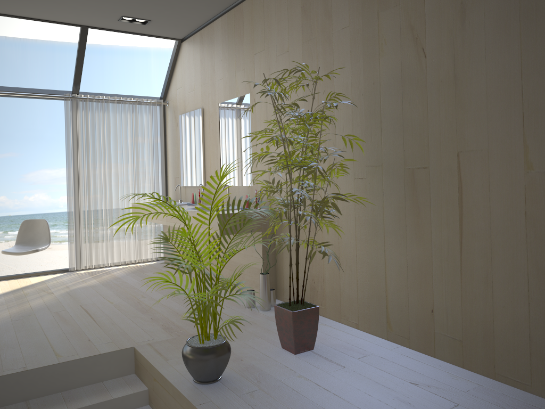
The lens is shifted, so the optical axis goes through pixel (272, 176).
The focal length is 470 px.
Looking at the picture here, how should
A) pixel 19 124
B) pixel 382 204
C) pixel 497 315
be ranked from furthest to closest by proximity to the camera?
pixel 19 124 > pixel 382 204 > pixel 497 315

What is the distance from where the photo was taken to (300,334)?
2798 millimetres

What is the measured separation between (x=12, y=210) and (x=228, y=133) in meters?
12.1

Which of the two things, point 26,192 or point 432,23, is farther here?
point 26,192

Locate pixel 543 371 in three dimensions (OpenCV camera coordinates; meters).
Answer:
(1.26, 0.91, 2.19)

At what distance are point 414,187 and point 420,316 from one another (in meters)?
0.76

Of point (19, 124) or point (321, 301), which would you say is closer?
point (321, 301)

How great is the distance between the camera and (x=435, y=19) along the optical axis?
2.64 metres

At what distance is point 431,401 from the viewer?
2185 mm

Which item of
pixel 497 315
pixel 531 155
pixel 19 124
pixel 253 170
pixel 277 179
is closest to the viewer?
pixel 531 155

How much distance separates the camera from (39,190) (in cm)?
1460

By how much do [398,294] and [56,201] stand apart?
46.3 feet

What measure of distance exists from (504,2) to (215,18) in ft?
10.7

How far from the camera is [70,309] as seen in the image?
3.95 metres

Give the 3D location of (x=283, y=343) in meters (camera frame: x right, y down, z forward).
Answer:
(0.07, 1.03, 2.89)

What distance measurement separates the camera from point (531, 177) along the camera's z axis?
221 cm

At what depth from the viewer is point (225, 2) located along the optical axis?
14.9 ft

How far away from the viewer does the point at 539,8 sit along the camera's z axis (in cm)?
216

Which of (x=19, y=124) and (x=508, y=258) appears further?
(x=19, y=124)

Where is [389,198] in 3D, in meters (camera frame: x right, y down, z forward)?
(0.73, 0.14, 2.96)

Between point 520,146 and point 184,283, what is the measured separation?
139 inches

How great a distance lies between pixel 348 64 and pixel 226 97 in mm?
1817

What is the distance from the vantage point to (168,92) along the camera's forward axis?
6145 millimetres
